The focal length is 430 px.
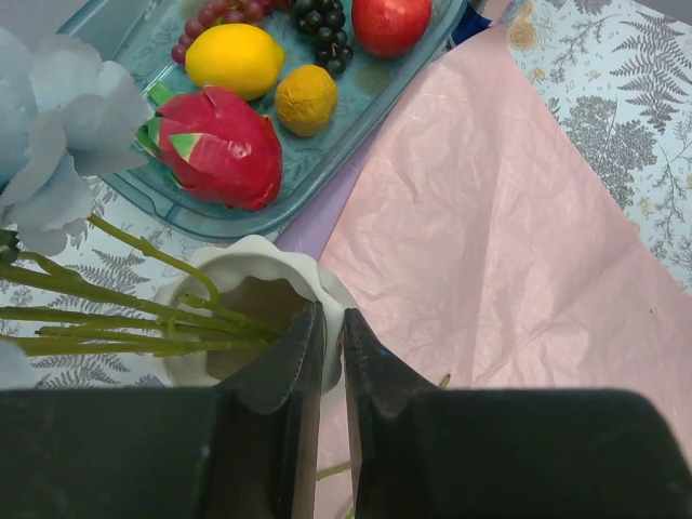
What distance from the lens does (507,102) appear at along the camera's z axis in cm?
44.4

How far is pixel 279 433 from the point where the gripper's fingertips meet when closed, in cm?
9.9

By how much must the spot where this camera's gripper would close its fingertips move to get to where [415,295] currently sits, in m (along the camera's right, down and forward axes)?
(0.075, 0.012, 0.248)

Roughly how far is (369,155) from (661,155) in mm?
319

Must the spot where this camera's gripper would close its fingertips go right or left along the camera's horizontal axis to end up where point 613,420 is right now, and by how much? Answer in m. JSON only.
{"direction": "right", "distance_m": 0.023}

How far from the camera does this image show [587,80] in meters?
0.467

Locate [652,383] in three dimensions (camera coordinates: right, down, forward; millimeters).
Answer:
(297, 113, 395)

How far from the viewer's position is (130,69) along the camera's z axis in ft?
1.384

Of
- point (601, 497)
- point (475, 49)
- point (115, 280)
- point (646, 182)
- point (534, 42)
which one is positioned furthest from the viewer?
point (534, 42)

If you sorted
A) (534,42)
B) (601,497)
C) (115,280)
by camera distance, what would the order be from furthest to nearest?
(534,42)
(115,280)
(601,497)

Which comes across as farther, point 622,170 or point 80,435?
point 622,170

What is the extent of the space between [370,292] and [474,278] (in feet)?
0.333

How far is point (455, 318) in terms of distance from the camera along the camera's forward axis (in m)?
0.395

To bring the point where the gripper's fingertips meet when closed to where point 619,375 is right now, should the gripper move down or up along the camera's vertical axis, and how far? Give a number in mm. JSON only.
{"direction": "down", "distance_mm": 87}

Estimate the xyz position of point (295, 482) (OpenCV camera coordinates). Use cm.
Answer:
(-0.7, 3.6, 7.0)

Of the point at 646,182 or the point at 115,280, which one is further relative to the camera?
the point at 646,182

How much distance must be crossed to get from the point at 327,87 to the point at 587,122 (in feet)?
0.954

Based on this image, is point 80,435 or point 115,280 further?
point 115,280

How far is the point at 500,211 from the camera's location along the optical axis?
16.61 inches

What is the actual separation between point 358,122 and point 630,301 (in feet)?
1.035

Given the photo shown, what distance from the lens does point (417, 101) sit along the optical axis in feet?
1.355

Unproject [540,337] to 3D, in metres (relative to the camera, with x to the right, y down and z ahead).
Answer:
(0.191, 0.070, 0.397)

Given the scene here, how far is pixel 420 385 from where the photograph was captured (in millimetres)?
80

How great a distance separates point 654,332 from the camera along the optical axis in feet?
1.327

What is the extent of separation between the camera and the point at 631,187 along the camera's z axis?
17.37 inches

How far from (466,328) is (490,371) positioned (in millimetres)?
44

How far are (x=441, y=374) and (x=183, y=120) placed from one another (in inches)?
11.97
